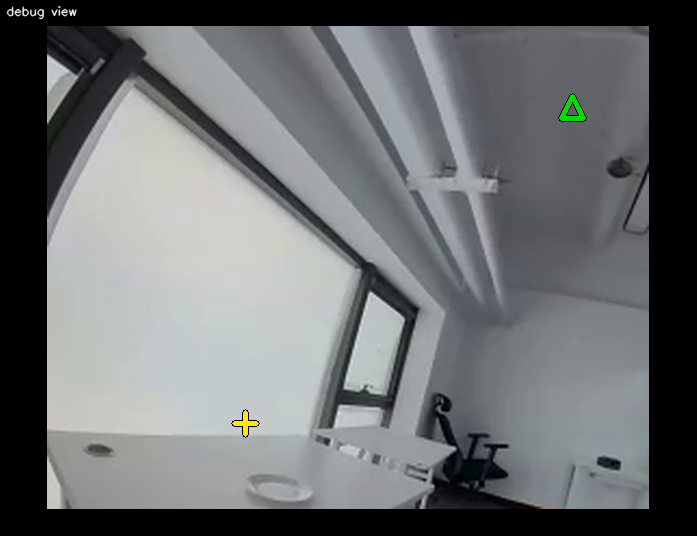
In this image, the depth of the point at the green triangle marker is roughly 2.04 m.
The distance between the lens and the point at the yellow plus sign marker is 1.50 m.
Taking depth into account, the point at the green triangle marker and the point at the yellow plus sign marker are 2.93 m apart.
